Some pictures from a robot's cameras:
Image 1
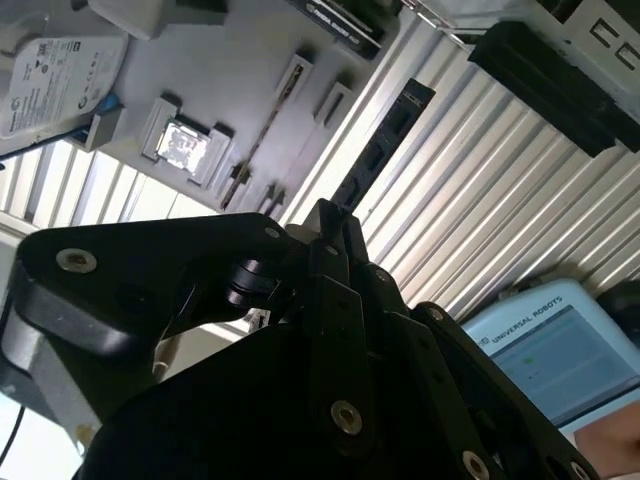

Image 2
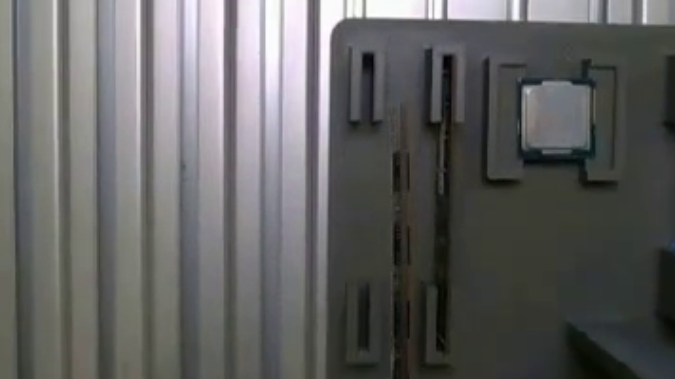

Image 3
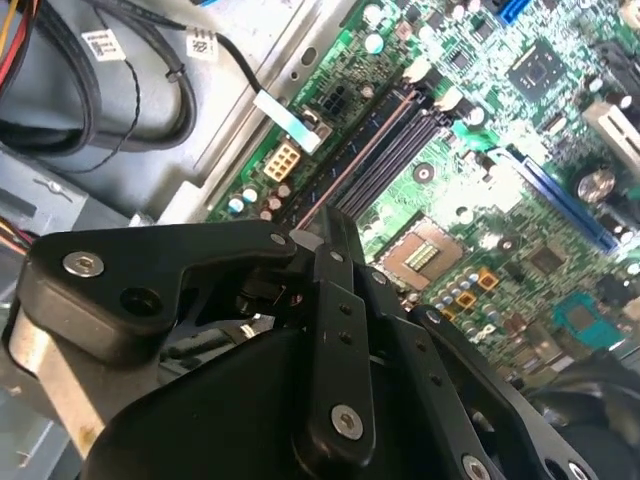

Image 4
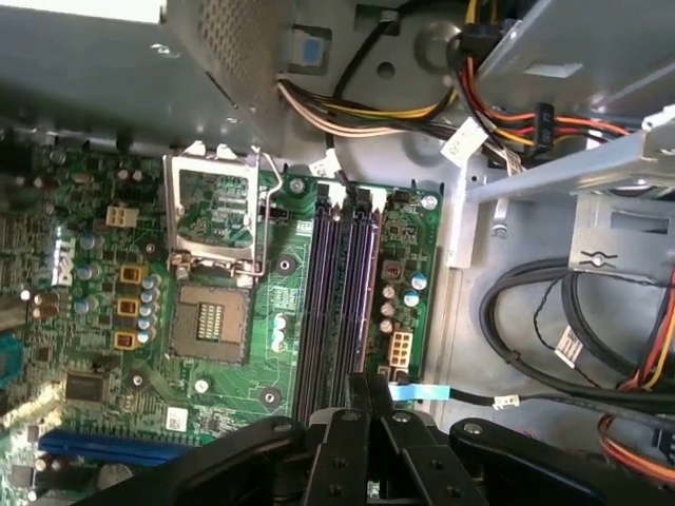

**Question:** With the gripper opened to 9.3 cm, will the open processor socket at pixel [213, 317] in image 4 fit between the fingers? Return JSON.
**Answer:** {"answer": true}

